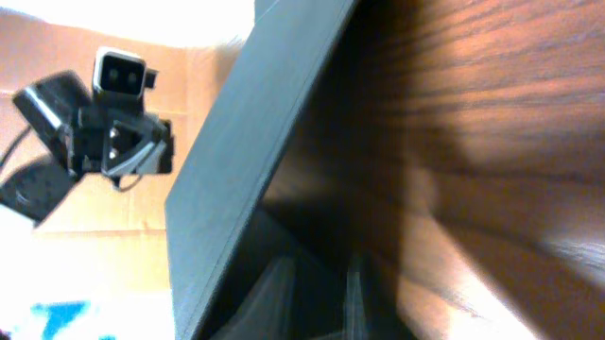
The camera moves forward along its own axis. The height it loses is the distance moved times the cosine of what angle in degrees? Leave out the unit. 65
